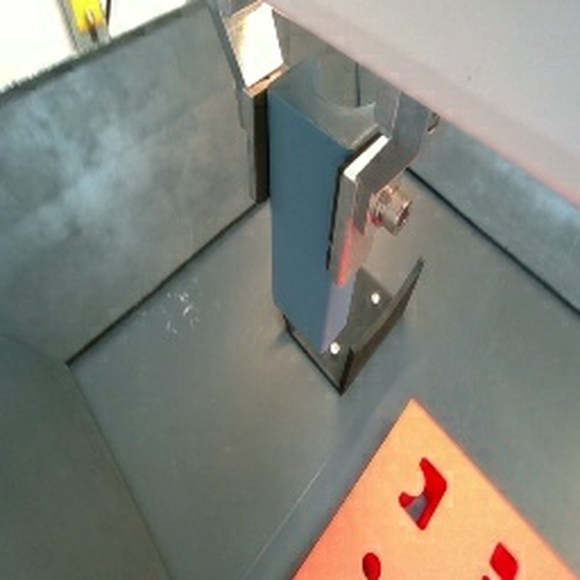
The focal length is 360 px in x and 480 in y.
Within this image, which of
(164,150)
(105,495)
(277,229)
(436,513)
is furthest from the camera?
(164,150)

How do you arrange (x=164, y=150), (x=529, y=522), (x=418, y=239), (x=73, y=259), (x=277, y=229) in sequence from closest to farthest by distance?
(x=277, y=229)
(x=529, y=522)
(x=73, y=259)
(x=164, y=150)
(x=418, y=239)

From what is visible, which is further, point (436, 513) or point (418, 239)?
point (418, 239)

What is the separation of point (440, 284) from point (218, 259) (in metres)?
0.290

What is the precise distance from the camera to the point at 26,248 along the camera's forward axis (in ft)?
1.198

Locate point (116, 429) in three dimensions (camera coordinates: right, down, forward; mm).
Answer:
(-172, 106, 364)

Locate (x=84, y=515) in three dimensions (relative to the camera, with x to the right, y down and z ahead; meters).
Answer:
(-0.164, 0.138, 0.290)

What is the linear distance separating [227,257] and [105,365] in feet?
0.573

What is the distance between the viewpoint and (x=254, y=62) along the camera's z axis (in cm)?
12.5

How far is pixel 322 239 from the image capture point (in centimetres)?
14.2

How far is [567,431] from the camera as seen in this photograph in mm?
378

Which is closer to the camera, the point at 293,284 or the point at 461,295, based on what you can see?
the point at 293,284

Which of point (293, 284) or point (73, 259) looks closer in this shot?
point (293, 284)

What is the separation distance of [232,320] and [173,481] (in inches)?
5.79

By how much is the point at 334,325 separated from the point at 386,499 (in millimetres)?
175

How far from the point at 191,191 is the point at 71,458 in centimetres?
26.0

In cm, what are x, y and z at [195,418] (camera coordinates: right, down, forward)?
(-9.2, 9.9, 37.2)

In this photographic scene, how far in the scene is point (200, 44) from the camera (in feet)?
1.475

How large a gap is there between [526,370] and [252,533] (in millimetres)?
337

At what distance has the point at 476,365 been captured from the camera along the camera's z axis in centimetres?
40.9

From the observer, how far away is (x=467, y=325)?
1.420 feet

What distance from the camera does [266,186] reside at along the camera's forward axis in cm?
15.4

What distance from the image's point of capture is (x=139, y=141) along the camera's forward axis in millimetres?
420
